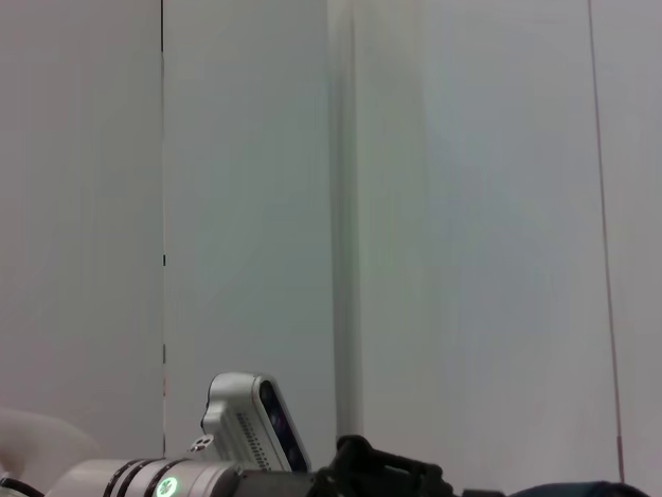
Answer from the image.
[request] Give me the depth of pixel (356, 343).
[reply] ~1132 mm.
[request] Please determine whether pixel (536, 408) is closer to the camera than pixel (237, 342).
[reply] Yes.
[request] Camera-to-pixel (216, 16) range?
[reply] ~1170 mm.
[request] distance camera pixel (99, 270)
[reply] ~1165 mm.
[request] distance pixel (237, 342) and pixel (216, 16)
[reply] ~588 mm.
